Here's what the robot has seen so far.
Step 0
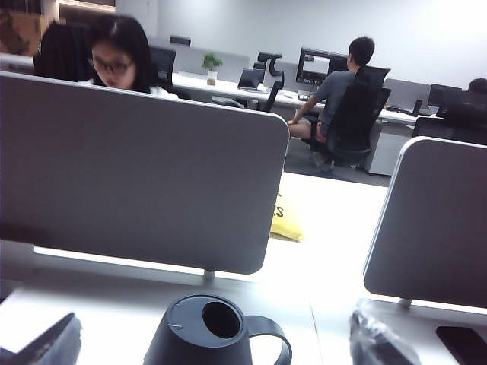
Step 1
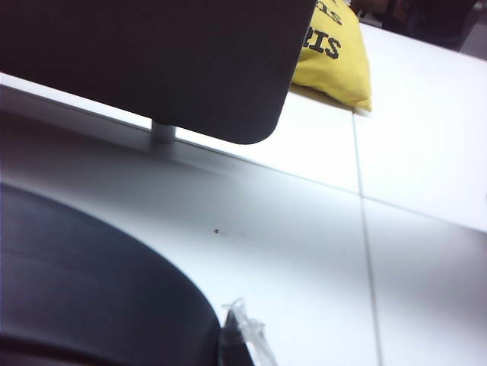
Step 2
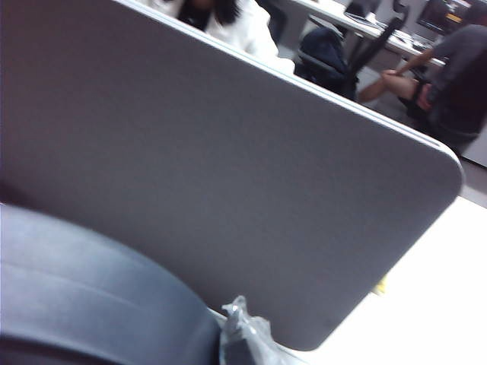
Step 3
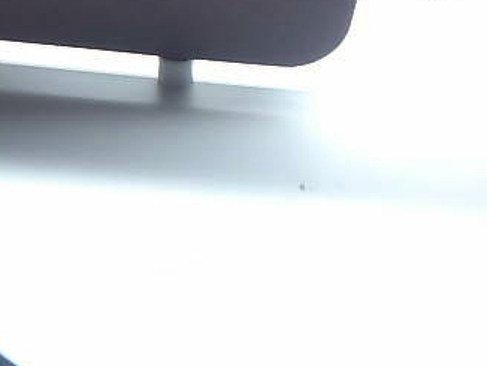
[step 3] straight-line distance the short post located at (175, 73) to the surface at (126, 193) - 0.11 meters
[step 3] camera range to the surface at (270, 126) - 0.42 meters
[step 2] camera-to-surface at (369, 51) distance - 2.10 meters
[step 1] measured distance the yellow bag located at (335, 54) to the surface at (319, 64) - 0.03 meters
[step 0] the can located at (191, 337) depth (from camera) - 0.34 meters
